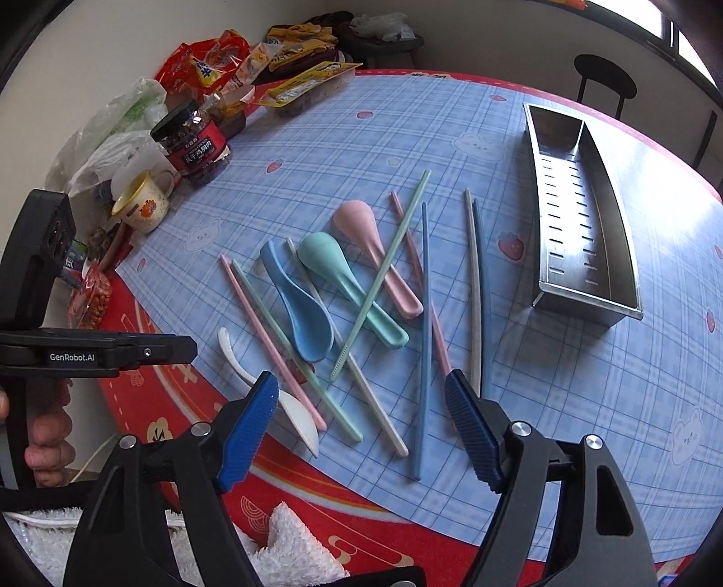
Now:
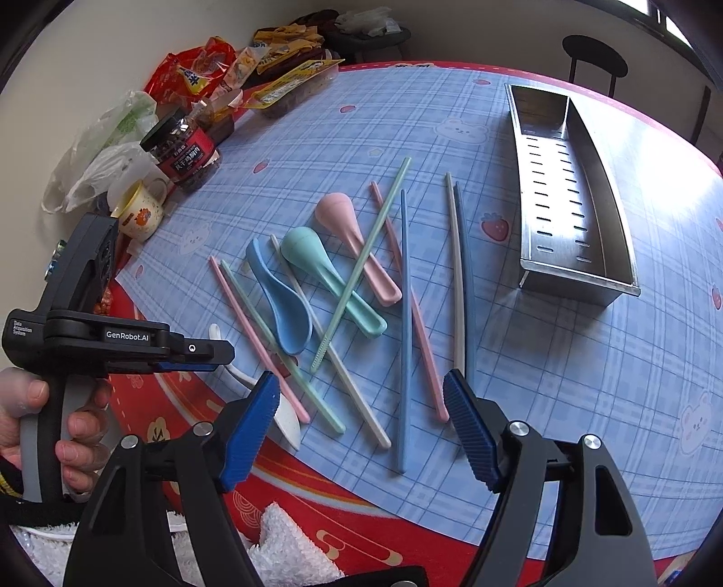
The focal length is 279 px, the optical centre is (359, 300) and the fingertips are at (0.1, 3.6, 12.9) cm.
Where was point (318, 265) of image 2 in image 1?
[338, 273]
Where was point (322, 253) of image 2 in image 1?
[343, 262]
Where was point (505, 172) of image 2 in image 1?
[521, 192]
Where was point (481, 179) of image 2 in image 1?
[498, 197]
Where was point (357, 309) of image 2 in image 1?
[378, 319]
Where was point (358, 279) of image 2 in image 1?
[378, 290]
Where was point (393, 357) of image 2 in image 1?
[412, 368]
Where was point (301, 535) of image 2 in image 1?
[309, 537]
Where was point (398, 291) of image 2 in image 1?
[419, 304]
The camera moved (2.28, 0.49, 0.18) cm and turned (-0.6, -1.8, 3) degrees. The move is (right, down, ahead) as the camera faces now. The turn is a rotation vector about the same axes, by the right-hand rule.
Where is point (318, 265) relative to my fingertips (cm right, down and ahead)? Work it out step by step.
Same point in image 1: (338, 273)
Lens distortion: small
With the camera's turn undone = (338, 273) rotated by (0.6, 1.8, -3) degrees = (345, 271)
Disparity in x = 345 - 318 = 27 px
Pixels from centre = 345 - 359 = -14 px
Depth = (focal length * move right - pixels from centre * move ahead) / disparity = (279 * 2.28 - (-14) * 0.18) / 27 = (636.12 - (-2.52)) / 27 = 638.64 / 27 = 23.7 cm
Right of the camera = (x - centre x) * depth / focal length = (318 - 359) * 23.7 / 279 = -3.5 cm
Down from the camera = (y - centre y) * depth / focal length = (265 - 300) * 23.7 / 279 = -3.0 cm
Offset = (right, down, depth) - fingertips = (-3.5, -3.0, 23.7) - (0.1, 3.6, 12.9) = (-3.6, -6.6, 10.8) cm
If I closed now, would that point be between the fingertips? no
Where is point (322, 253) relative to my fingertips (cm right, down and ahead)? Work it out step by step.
Same point in image 1: (343, 262)
Lens distortion: small
With the camera's turn undone = (343, 262) rotated by (0.6, 1.8, -3) degrees = (350, 260)
Disparity in x = 350 - 322 = 28 px
Pixels from centre = 350 - 359 = -9 px
Depth = (focal length * move right - pixels from centre * move ahead) / disparity = (279 * 2.28 - (-9) * 0.18) / 28 = (636.12 - (-1.62)) / 28 = 637.74 / 28 = 22.8 cm
Right of the camera = (x - centre x) * depth / focal length = (322 - 359) * 22.8 / 279 = -3.0 cm
Down from the camera = (y - centre y) * depth / focal length = (253 - 300) * 22.8 / 279 = -3.8 cm
Offset = (right, down, depth) - fingertips = (-3.0, -3.8, 22.8) - (0.1, 3.6, 12.9) = (-3.1, -7.4, 9.9) cm
If I closed now, would that point be between the fingertips? no
